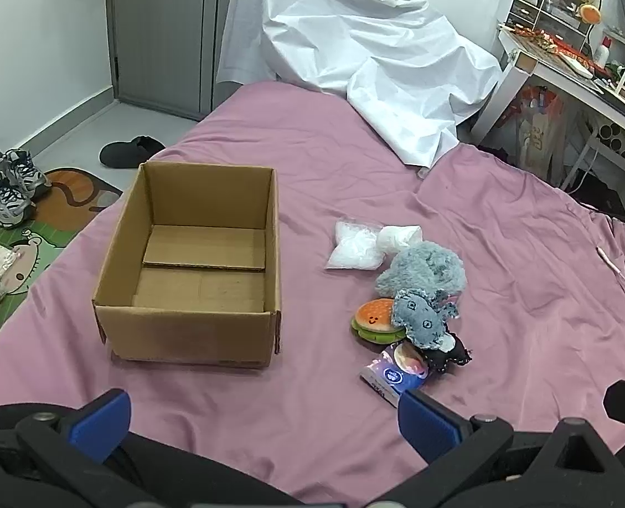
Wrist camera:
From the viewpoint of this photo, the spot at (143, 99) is 63.9 inches away.
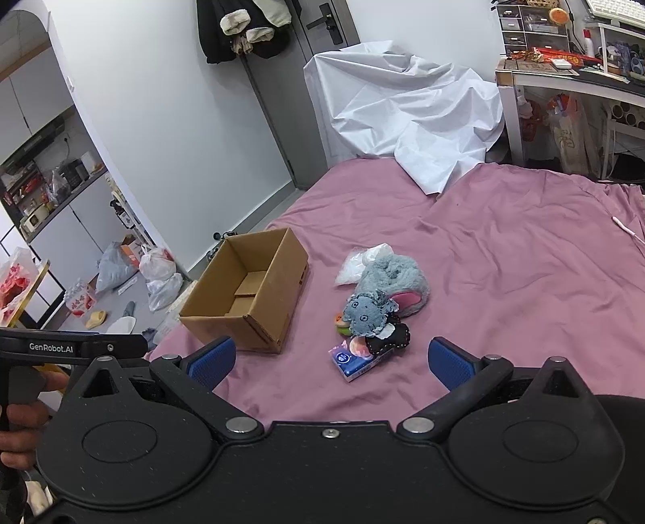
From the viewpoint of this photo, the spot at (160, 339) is 47.9 inches away.
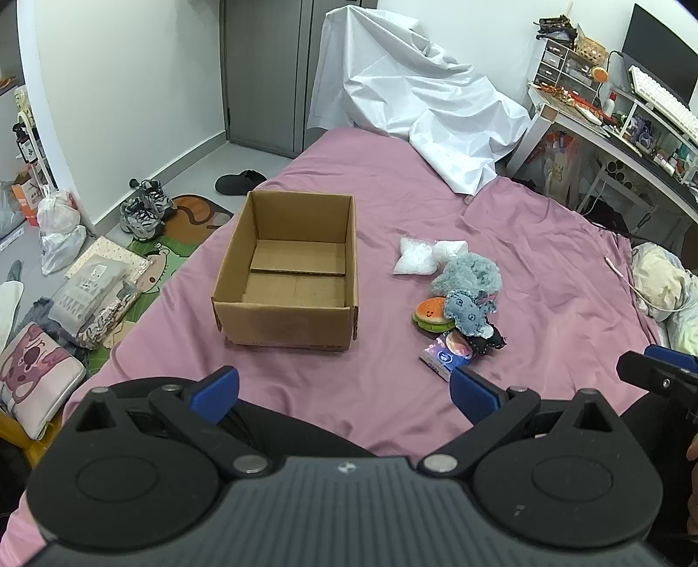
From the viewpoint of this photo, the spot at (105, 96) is 32.8 inches away.
